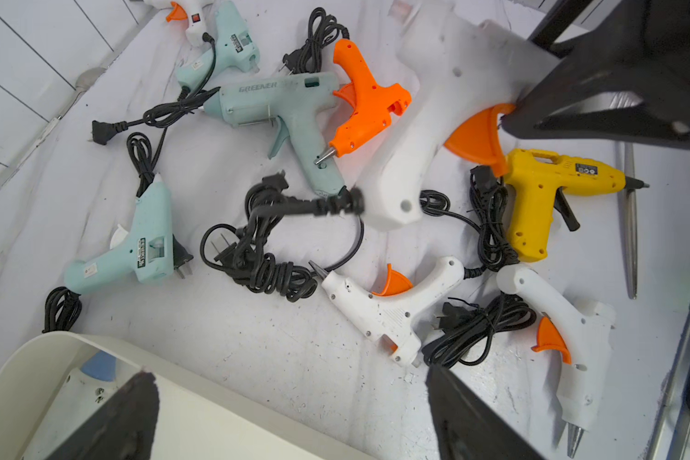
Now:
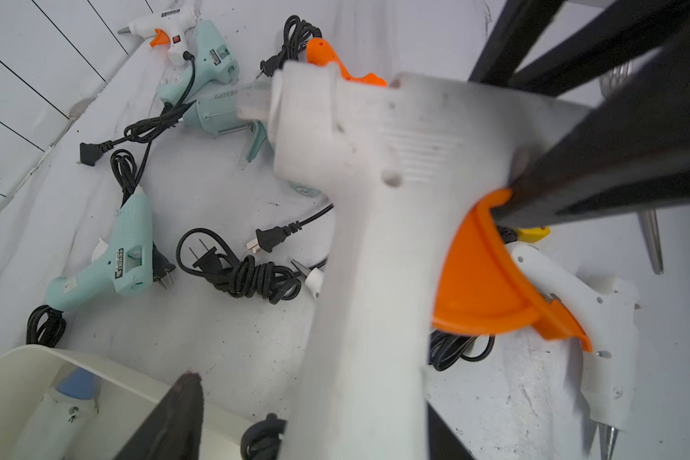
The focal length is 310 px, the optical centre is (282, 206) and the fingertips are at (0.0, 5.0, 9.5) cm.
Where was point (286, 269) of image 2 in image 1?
[304, 269]
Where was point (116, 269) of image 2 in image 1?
[139, 259]
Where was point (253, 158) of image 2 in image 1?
[273, 156]
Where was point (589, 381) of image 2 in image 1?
[565, 388]
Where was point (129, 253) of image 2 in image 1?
[151, 243]
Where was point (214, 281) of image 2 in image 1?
[234, 275]
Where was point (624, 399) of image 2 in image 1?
[592, 406]
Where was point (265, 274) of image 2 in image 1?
[285, 273]
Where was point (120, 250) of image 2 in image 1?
[142, 239]
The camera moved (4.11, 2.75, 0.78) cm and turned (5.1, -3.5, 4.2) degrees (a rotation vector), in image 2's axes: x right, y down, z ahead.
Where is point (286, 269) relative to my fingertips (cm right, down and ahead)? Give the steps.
Same point in image 1: (304, 269)
Lens distortion: small
With the camera's turn undone = (304, 269) rotated by (-5.1, 3.5, -4.2) degrees = (330, 296)
Shift in x = 330 - 286 = 44 px
Pixels from centre = 330 - 282 = 48 px
Depth = (focal length × move right - pixels from centre × move ahead) / shift = (310 × 4.11 - 48 × 0.78) / 44 = (1274.1 - 37.44) / 44 = 1236.66 / 44 = 28.1 cm
Right of the camera ≈ 0.4 cm
Down from the camera ≈ 5.3 cm
From the fingertips = (right, down, depth) - fingertips = (0.4, 5.3, 28.1) - (0.0, 5.0, 9.5) = (0.4, 0.3, 18.6) cm
Between the fingers? no
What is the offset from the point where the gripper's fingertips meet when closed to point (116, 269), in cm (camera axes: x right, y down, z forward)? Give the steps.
Same point in image 1: (139, 259)
Lens distortion: small
With the camera's turn undone = (139, 259) rotated by (-5.1, 3.5, -4.2) degrees = (164, 296)
Shift in x = 164 - 116 = 48 px
Pixels from centre = 164 - 282 = -118 px
Depth = (focal length × move right - pixels from centre × move ahead) / shift = (310 × 4.11 - (-118) × 0.78) / 48 = (1274.1 - (-92.04)) / 48 = 1366.14 / 48 = 28.5 cm
Right of the camera ≈ -15.3 cm
Down from the camera ≈ 5.4 cm
From the fingertips = (right, down, depth) - fingertips = (-15.3, 5.4, 28.5) - (0.0, 5.0, 9.5) = (-15.3, 0.4, 19.0) cm
Between the fingers? no
